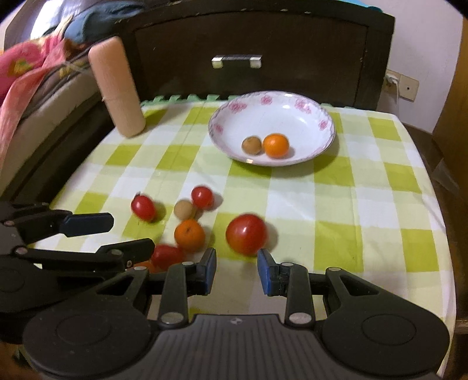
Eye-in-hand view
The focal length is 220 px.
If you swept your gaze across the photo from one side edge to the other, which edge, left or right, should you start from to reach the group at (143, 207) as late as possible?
right
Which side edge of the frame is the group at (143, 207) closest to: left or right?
left
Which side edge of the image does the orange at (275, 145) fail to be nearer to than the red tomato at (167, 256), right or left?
left
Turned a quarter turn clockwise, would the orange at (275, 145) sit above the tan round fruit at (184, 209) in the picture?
no
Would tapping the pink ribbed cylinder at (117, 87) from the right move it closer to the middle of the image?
no
